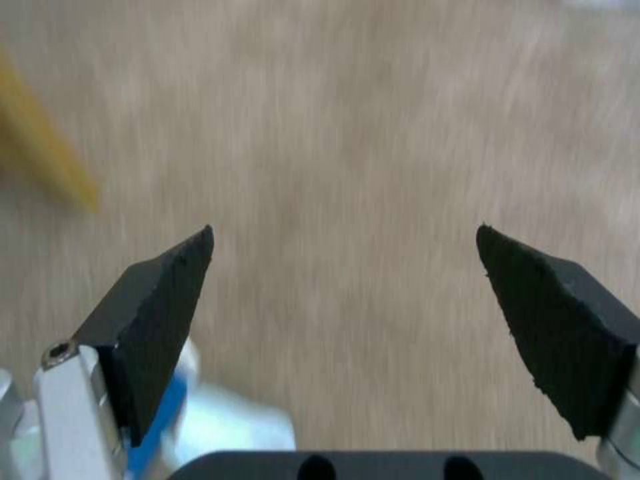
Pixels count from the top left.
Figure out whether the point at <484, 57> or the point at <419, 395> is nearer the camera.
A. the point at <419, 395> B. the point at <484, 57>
A
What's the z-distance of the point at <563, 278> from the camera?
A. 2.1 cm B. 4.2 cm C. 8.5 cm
C
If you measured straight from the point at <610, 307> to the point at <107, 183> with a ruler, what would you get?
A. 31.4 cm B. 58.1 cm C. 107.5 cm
B
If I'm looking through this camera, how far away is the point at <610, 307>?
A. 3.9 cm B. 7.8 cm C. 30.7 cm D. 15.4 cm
B
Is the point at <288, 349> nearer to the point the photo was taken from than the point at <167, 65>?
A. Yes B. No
A
